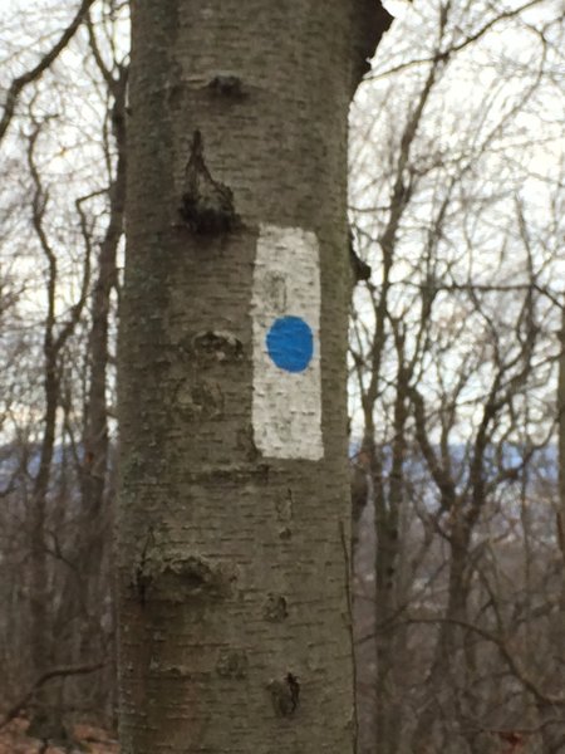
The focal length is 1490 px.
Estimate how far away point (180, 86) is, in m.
1.01
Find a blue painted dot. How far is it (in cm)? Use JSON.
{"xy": [290, 343], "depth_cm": 99.7}
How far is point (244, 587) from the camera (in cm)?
94.8
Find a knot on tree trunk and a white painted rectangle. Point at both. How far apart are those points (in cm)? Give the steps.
Knot on tree trunk: at (206, 196), depth ≈ 98.1 cm
White painted rectangle: at (286, 343), depth ≈ 99.4 cm
Gap in the image plane ≈ 11.0 cm
Depth gap = 99.4 - 98.1 = 1.3 cm
Distance = √(gap in the image plane² + depth gap²) = √(11.0² + 1.3²) = 11.1 cm
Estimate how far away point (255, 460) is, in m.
0.96
